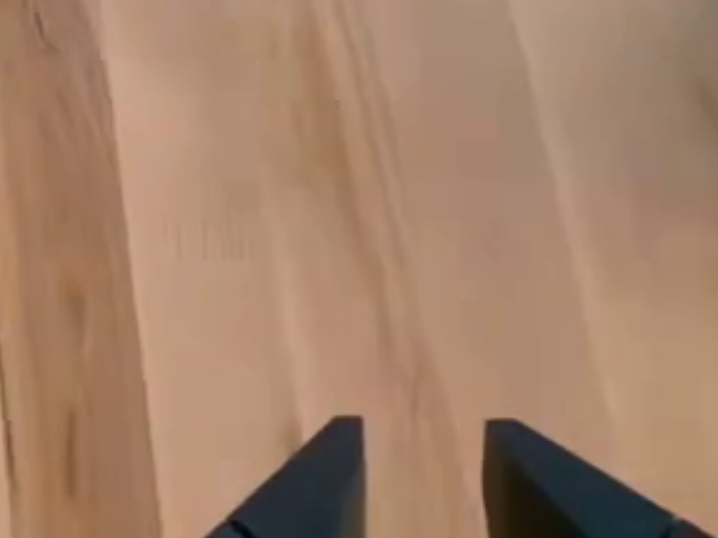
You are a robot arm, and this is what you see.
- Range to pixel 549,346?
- Approx. 24.2cm
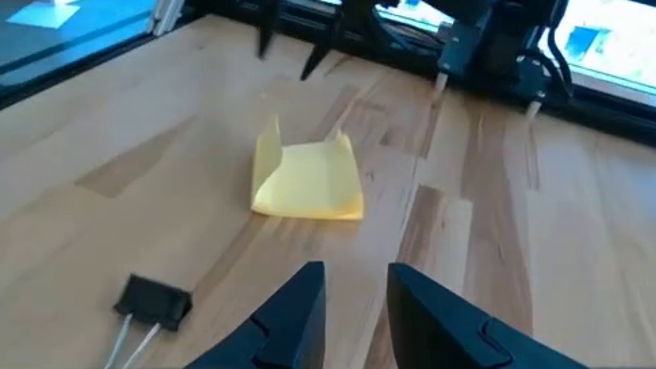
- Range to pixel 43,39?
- Approx. 231.9cm
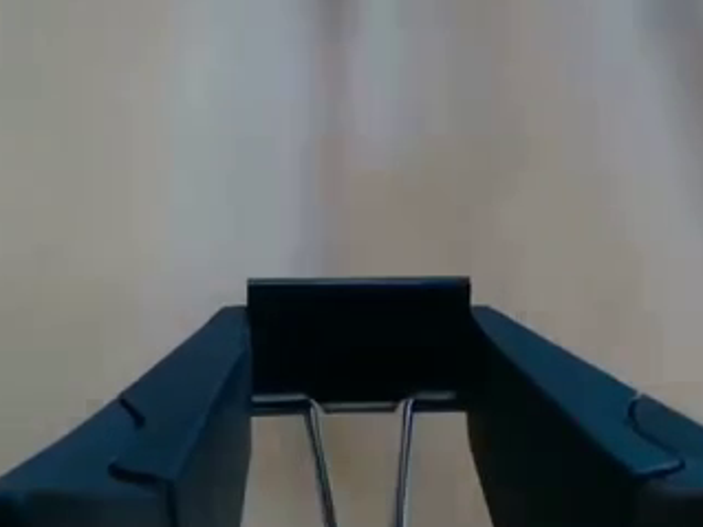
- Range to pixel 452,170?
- Approx. 16.1cm
